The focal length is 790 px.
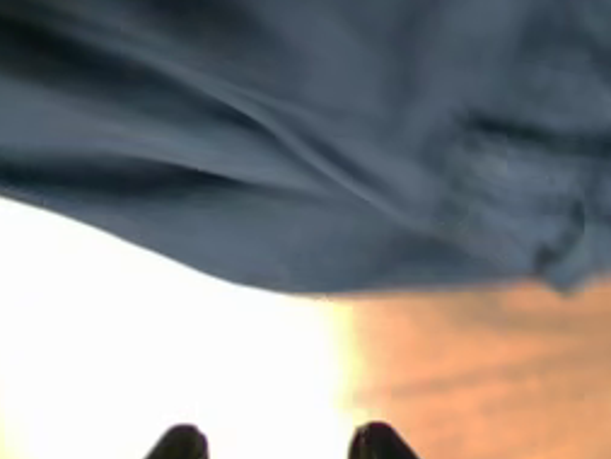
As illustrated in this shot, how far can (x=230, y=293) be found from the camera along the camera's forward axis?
20.3cm

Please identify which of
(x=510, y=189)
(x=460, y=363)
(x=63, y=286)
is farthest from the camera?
(x=460, y=363)

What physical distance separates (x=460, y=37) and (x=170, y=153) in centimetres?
7.4

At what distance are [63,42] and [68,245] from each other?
49 millimetres

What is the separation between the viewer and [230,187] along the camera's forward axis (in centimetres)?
18.7

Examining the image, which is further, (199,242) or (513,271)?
(513,271)

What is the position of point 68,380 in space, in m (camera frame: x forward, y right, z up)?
(0.201, -0.061, -0.038)

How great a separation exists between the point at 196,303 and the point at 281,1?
0.08m

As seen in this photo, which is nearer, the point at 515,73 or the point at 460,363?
the point at 515,73

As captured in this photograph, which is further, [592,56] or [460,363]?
[460,363]

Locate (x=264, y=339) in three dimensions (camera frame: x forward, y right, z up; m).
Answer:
(0.214, -0.011, -0.029)

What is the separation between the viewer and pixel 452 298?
0.23m

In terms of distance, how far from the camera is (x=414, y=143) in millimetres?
197

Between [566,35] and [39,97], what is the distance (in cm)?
12.7

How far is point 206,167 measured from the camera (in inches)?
7.20

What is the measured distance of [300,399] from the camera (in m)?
0.23

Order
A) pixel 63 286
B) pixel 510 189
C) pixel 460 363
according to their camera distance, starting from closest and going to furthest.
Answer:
1. pixel 63 286
2. pixel 510 189
3. pixel 460 363

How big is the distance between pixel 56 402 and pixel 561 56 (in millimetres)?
157

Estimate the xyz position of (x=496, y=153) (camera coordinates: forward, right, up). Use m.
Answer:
(0.207, 0.050, 0.020)

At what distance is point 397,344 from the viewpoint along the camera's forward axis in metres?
0.23

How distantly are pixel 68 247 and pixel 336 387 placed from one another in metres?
0.09

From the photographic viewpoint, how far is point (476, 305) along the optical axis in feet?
0.77

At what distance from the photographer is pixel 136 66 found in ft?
0.54
